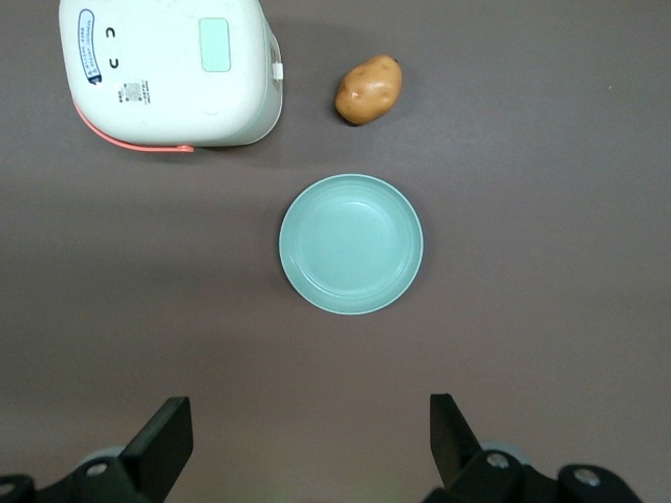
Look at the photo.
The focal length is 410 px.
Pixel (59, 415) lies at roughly 63 cm from the camera.
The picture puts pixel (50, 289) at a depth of 59 cm.
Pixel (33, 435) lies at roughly 64 cm from the camera.
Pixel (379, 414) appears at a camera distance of 63 cm.
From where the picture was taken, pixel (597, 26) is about 52 cm away.
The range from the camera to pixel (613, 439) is 63 cm.
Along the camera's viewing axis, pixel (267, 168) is 56 cm out.
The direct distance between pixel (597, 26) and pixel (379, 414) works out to 62 cm.
